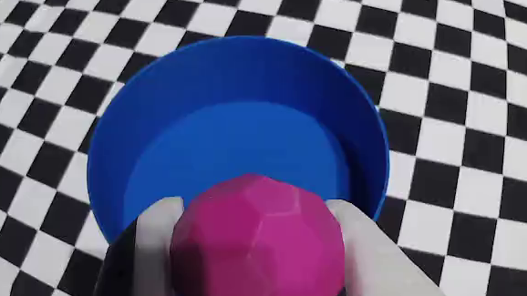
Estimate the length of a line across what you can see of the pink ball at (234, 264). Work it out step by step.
Real size ~ 3.4 cm
Edges: (173, 279), (341, 239)
Size in pixels = sqrt((341 - 173)**2 + (279 - 239)**2) = 173 px
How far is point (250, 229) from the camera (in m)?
0.085
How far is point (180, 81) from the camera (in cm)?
19.7
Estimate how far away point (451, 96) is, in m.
0.216
